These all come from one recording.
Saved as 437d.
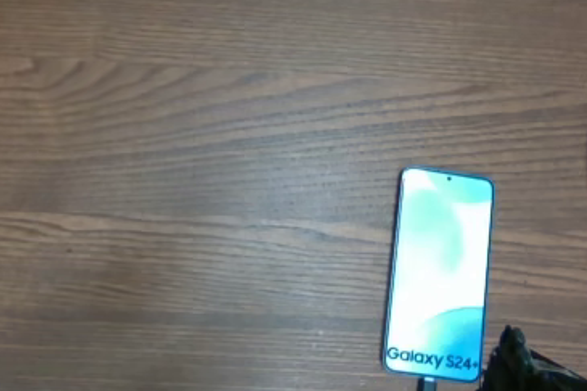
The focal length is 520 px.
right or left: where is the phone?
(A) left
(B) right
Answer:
B
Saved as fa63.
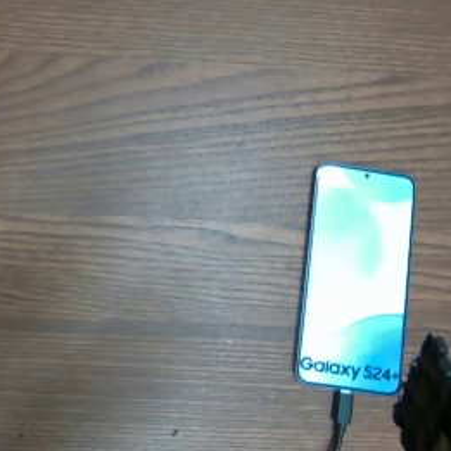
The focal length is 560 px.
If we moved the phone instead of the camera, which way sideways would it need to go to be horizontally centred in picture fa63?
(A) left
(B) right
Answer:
A
